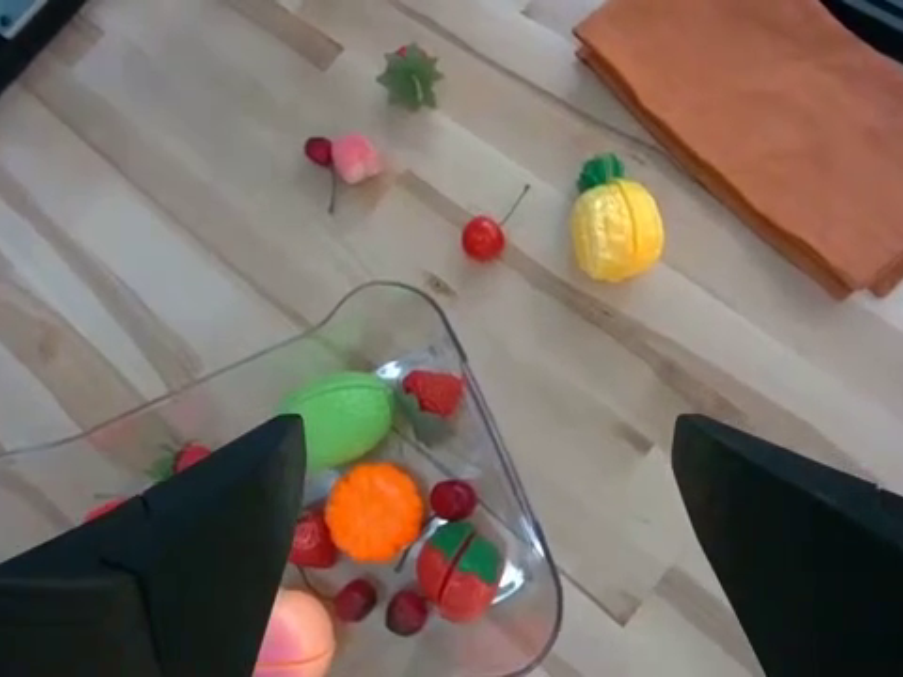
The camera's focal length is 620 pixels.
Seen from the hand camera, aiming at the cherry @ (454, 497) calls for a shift down.
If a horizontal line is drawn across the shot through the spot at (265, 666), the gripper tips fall above it.
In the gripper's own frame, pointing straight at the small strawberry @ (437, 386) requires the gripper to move down.
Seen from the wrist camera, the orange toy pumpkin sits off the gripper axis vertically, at 0.134 metres down.
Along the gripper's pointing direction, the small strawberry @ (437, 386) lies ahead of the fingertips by 0.214 metres.
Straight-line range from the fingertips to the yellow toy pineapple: 0.243 metres.
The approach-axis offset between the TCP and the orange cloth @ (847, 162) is 0.262 metres.
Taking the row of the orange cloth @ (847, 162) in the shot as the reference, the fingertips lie below it.
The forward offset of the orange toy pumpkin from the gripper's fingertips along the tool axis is 0.168 metres.
